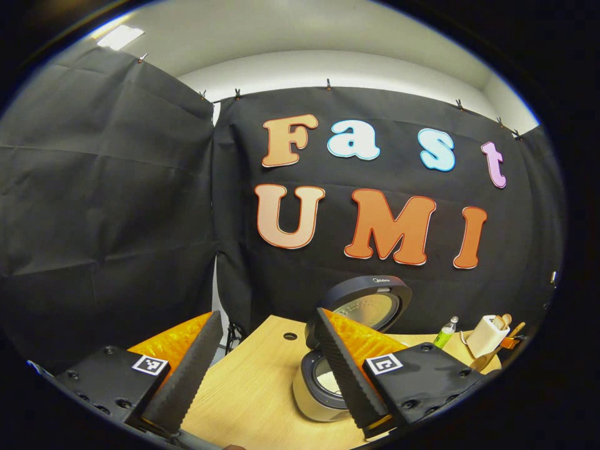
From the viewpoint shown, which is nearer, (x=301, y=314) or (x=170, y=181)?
(x=170, y=181)

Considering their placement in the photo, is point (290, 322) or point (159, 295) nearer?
point (159, 295)

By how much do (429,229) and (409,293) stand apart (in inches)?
19.22

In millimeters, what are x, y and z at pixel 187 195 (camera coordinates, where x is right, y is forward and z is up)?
(-506, 797, 155)

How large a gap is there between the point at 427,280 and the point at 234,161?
1.144m

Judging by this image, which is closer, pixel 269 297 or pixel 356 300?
pixel 356 300

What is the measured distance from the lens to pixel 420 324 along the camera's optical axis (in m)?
0.708

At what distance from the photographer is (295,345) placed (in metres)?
0.625

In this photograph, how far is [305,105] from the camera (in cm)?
85.7

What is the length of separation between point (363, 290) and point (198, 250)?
802 millimetres

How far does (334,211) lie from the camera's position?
0.802 meters

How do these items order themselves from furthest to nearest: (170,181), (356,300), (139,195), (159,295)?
1. (170,181)
2. (159,295)
3. (139,195)
4. (356,300)

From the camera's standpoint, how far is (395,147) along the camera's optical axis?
745mm

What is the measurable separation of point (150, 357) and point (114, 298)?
2.179 feet

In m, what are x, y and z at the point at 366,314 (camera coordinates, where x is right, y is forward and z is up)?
(0.157, 0.389, -0.223)

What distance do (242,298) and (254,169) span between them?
81.5cm

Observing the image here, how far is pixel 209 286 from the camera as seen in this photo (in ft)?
3.146

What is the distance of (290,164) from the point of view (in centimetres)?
85.9

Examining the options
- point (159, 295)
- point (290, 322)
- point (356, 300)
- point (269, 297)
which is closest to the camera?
point (356, 300)

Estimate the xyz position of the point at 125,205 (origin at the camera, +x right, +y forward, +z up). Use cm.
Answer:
(-57.5, 47.4, 8.0)

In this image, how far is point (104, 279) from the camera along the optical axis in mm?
373

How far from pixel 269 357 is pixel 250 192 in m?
0.810

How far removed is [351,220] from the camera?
30.88 inches
